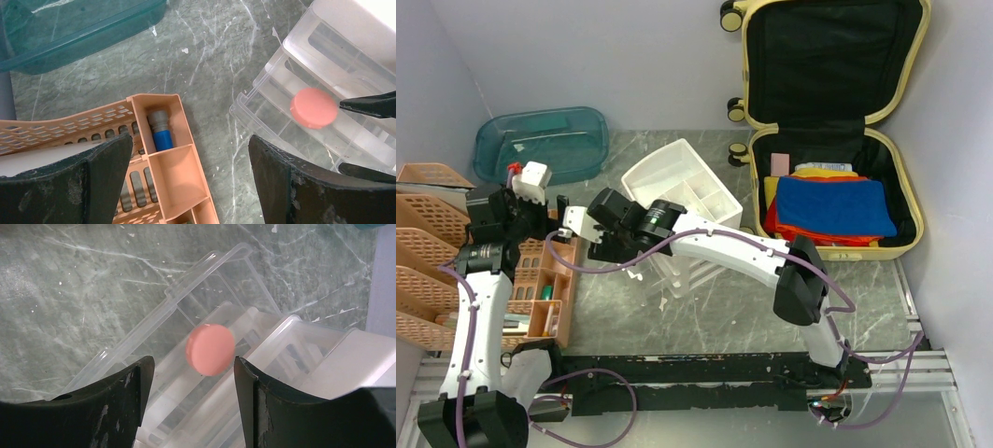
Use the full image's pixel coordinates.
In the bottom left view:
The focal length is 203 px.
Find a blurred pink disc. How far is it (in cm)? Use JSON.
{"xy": [210, 349], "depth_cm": 21.1}
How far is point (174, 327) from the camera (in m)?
0.30
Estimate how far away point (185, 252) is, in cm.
28.0
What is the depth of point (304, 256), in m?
0.36
